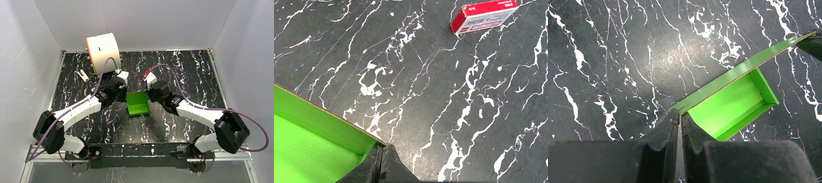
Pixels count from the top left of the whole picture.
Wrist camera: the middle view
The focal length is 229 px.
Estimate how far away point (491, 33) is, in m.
0.30
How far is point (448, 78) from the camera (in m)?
0.28
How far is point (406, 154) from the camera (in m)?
0.26
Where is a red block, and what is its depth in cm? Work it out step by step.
Position in the image: (484, 15)
Edge pixels: (451, 22), (518, 7)
Apparent size = sqrt((518 - 451)^2 + (22 - 7)^2) = 69 px
Physical size ≈ 7.8 cm
Distance from the camera = focal length * physical size / apparent size = 229 * 7.8 / 69 = 25.9 cm
